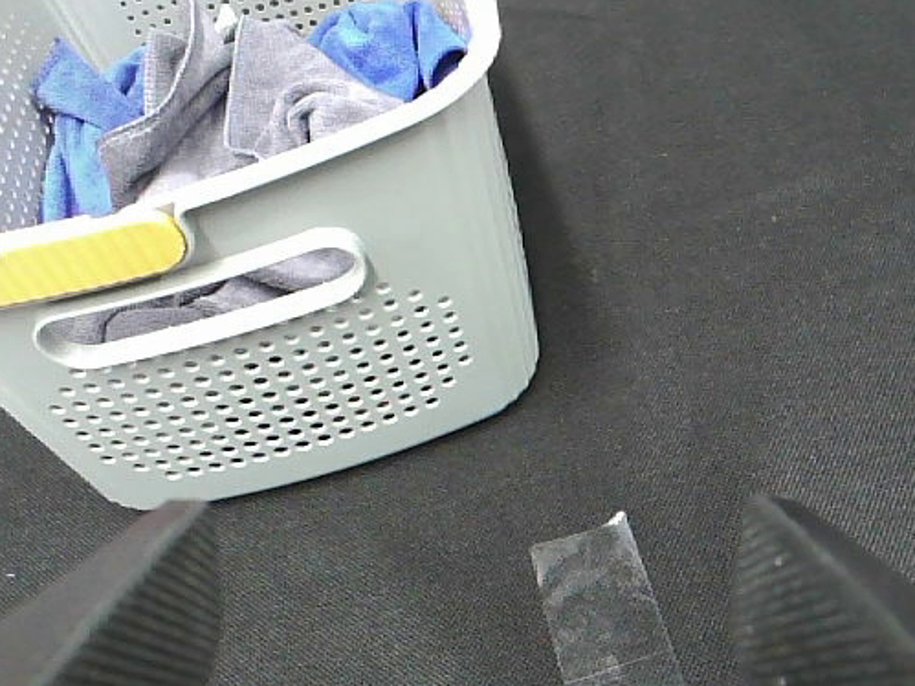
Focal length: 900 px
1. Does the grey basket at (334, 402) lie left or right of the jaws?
Left
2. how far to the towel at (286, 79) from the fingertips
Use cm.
40.1 centimetres
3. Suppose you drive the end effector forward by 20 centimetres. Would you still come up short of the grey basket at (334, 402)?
Yes
